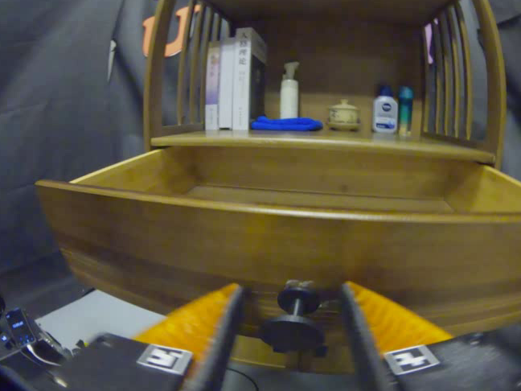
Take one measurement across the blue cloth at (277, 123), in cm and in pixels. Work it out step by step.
Real size ≈ 14.7 cm
Edge pixels: (252, 122), (322, 125)
Size in the image = sqrt((322 - 252)^2 + (125 - 122)^2) = 70 px
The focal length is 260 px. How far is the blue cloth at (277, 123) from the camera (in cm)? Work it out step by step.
Depth = focal length * real size / size in the image = 260 * 14.7 / 70 = 54.6 cm
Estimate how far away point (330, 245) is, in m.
0.127
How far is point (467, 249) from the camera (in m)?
0.118
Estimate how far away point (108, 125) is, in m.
0.910
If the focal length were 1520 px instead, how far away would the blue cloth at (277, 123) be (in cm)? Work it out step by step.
Depth = focal length * real size / size in the image = 1520 * 14.7 / 70 = 319.2 cm
